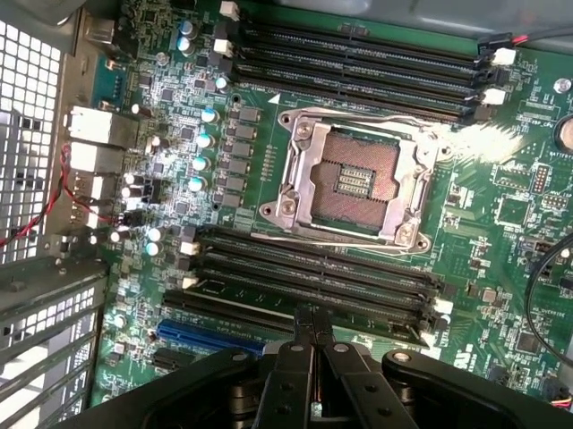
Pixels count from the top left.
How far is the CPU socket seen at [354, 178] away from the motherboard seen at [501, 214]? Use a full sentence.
The straight-line distance between the CPU socket seen at [354, 178] and the motherboard seen at [501, 214] is 0.086 meters.

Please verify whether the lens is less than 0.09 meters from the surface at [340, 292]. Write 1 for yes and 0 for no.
0

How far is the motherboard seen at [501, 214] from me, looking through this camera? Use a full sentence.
The z-distance from the camera to the motherboard seen at [501, 214] is 0.199 meters.

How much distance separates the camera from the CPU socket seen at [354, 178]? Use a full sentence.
The distance between the lens and the CPU socket seen at [354, 178] is 0.206 meters.

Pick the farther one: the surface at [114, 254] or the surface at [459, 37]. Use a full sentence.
Measured from the camera, the farther of the surface at [114, 254] and the surface at [459, 37] is the surface at [114, 254].

